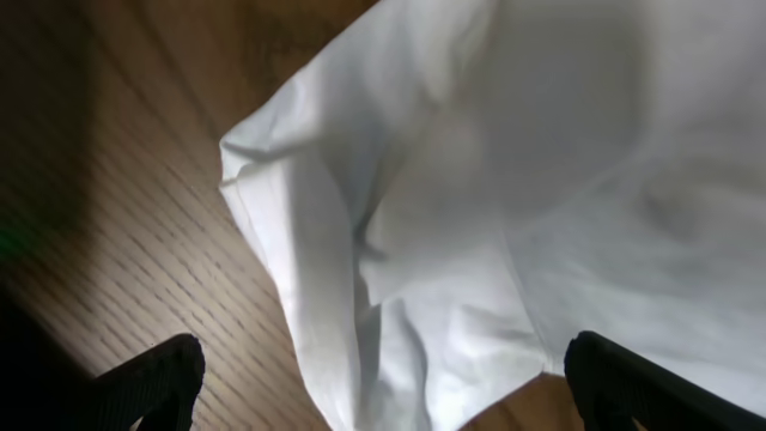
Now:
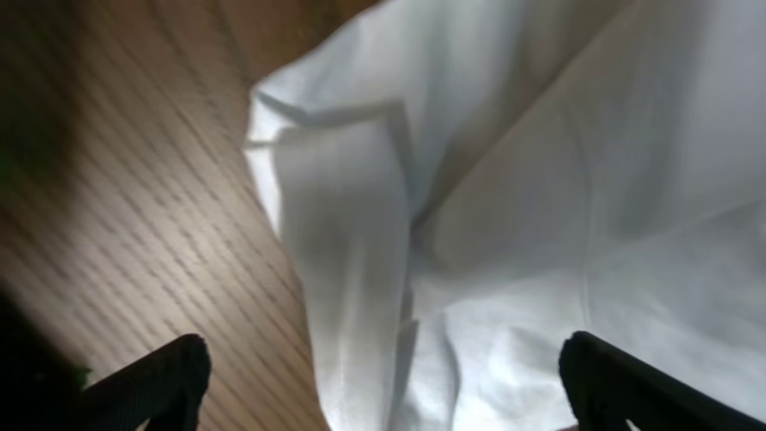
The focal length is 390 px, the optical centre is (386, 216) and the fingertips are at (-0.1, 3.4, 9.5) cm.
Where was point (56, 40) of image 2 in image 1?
[71, 127]
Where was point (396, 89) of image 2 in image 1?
[328, 125]
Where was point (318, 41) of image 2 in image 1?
[266, 98]
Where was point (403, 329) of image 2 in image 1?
[365, 317]
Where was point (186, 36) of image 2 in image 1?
[166, 109]
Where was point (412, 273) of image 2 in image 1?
[361, 268]
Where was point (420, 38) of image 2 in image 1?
[339, 83]
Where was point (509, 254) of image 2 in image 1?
[441, 241]
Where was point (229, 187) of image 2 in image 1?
[212, 220]
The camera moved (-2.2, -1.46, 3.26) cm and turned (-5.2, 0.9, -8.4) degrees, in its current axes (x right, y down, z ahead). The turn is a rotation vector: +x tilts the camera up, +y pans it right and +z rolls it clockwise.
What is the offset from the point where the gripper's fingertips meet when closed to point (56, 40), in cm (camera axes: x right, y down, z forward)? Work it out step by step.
In image 1: (71, 127)
Lens distortion: small, but the point shifts too little to triangulate reliably
Estimated depth ≈ 11.2 cm
Right of the camera = (x - centre x) · depth / focal length = (56 - 386) · 11.2 / 390 = -9.5 cm
Down from the camera = (y - centre y) · depth / focal length = (40 - 216) · 11.2 / 390 = -5.1 cm
From the fingertips = (right, down, depth) - fingertips = (-9.5, -5.1, 11.2) - (-0.1, 3.4, 9.5) = (-9.4, -8.5, 1.7) cm
Between the fingers? no
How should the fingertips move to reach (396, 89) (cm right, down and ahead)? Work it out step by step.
In image 1: (328, 125)
Lens distortion: small
With the camera's turn undone = (328, 125) rotated by (5.2, -0.9, 8.4) degrees = (337, 78)
Parallax in x = 337 - 396 = -59 px
Pixels from centre = 337 - 386 = -49 px
Depth = (focal length · move right - pixels from centre · move ahead) / parallax = (390 · (-2.2) - (-49) · 3.26) / (-59) = (-858 - (-159.74)) / (-59) = -698.26 / (-59) = 11.8 cm
Right of the camera = (x - centre x) · depth / focal length = (396 - 386) · 11.8 / 390 = 0.3 cm
Down from the camera = (y - centre y) · depth / focal length = (89 - 216) · 11.8 / 390 = -3.8 cm
From the fingertips = (right, down, depth) - fingertips = (0.3, -3.8, 11.8) - (-0.1, 3.4, 9.5) = (0.4, -7.2, 2.3) cm
Between the fingers? no
